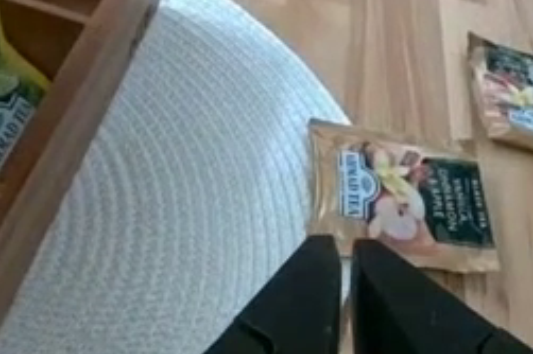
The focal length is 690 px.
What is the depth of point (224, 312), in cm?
23.3
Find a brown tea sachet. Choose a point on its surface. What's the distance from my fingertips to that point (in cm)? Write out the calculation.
Where the fingertips would meet: pixel (357, 274), depth ≈ 11.0 cm
Brown tea sachet: pixel (400, 198), depth ≈ 28.1 cm
Ahead = object depth - fingertip depth = 28.1 - 11.0 = 17.1 cm
Right of the fingertips ≈ 3.3 cm
Down from the fingertips ≈ -0.1 cm
Total distance = √(ahead² + right² + down²) = √(17.1² + 3.3² + (-0.1)²) = 17.4 cm
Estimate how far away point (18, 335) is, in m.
0.21
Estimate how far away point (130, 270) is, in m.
0.23
